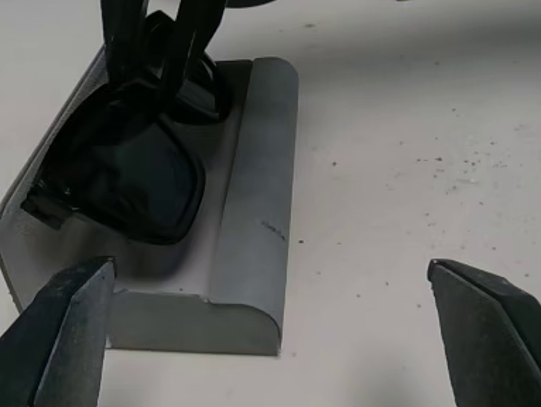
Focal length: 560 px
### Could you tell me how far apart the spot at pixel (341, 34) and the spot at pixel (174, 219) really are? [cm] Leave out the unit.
21.9

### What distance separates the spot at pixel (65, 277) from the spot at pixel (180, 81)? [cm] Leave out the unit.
11.9

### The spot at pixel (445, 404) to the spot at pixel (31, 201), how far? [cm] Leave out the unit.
13.5

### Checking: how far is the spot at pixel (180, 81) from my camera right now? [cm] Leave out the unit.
20.4

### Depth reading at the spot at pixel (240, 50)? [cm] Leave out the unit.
35.0

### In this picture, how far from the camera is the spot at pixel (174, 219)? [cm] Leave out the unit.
18.1

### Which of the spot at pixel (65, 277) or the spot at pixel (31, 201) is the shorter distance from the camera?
spot at pixel (65, 277)

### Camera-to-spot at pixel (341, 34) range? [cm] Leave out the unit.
35.4

